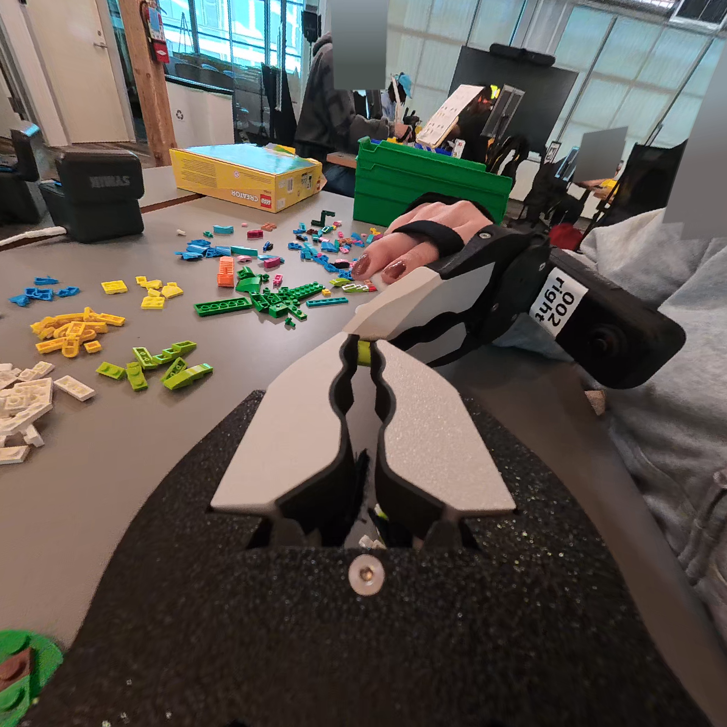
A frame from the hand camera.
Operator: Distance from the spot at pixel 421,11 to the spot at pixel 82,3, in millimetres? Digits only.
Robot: 4579
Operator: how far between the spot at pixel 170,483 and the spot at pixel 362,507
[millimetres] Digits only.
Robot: 123
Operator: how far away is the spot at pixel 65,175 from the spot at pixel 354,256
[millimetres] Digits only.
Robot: 318
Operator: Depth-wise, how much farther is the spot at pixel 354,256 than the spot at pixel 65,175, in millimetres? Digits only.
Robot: 176
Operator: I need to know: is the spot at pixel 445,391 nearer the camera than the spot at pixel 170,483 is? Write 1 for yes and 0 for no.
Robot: 0
